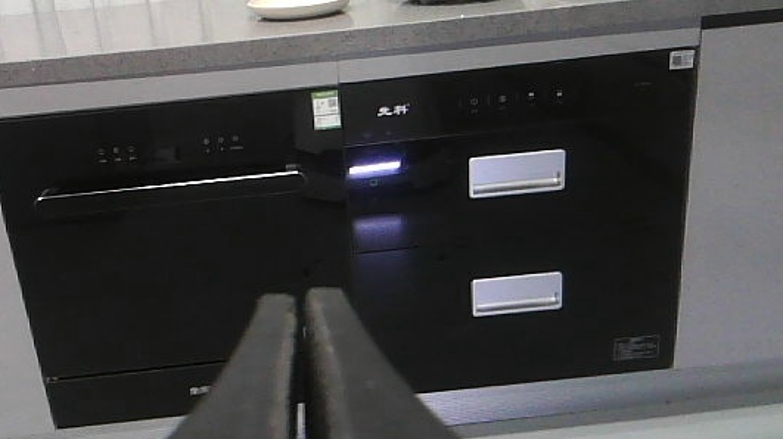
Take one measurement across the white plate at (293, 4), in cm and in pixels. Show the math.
Physical size: about 18.6 cm
Edge pixels: (248, 4), (347, 4)
Size in pixels = 347 - 248 = 99 px
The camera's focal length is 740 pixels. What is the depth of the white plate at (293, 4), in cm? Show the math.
Depth = focal length * physical size / size in pixels = 740 * 18.6 / 99 = 139.0 cm
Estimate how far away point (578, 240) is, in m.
1.312
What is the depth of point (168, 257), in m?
1.278
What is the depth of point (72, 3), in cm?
176.3
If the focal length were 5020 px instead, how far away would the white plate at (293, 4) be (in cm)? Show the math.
Depth = focal length * physical size / size in pixels = 5020 * 18.6 / 99 = 943.2 cm
